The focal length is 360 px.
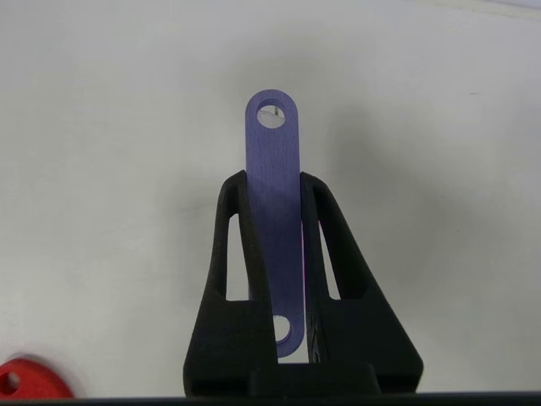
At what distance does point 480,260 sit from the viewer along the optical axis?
0.181m

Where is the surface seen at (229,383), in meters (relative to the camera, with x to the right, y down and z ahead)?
(-0.008, 0.032, 0.065)

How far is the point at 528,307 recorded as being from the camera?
180 mm

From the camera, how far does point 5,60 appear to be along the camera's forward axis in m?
0.179

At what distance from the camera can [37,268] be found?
0.171 meters

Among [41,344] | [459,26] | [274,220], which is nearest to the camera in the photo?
[274,220]

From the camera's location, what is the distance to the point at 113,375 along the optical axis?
0.553ft

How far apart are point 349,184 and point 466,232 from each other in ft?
0.202

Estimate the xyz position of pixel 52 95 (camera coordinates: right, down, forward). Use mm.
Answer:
(-112, -55, 179)

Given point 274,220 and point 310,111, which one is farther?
point 310,111

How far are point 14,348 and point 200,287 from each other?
0.095 meters

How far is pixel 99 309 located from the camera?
17.1 cm

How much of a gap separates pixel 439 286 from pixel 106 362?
16.4 cm

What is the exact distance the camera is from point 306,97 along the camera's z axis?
18.4cm

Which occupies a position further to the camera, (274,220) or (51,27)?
(51,27)

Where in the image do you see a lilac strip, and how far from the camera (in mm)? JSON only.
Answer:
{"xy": [271, 170], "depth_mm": 118}

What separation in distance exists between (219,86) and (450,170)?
0.401ft

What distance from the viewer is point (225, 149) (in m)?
0.180
